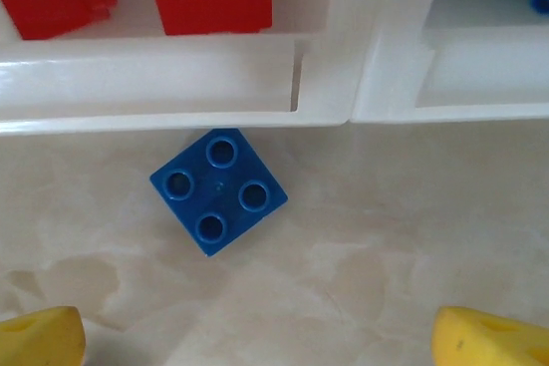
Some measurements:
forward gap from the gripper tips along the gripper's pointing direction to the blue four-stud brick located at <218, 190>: 4 cm.
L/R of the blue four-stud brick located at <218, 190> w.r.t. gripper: Left.
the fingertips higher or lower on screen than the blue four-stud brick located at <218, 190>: Lower.
